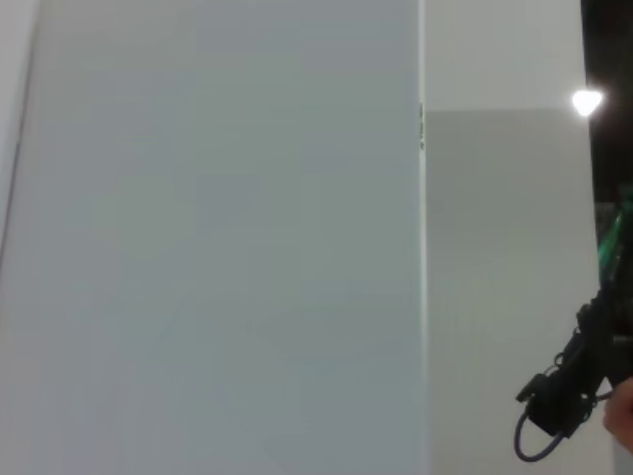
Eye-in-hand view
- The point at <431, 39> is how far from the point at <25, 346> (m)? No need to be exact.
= 1.5
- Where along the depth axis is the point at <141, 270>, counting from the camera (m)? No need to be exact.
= 0.9
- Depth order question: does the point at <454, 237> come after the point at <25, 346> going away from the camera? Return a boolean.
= true
